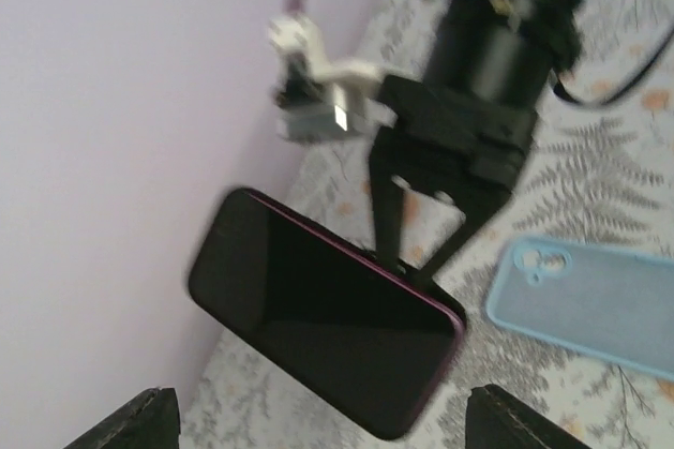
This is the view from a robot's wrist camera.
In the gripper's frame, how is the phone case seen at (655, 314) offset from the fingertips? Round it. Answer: right 22 cm, then down 10 cm, then forward 18 cm
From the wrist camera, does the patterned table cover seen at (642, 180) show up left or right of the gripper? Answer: right
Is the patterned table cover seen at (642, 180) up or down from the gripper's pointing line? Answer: down
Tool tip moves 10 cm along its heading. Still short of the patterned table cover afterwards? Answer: yes
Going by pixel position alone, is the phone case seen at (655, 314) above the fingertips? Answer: yes
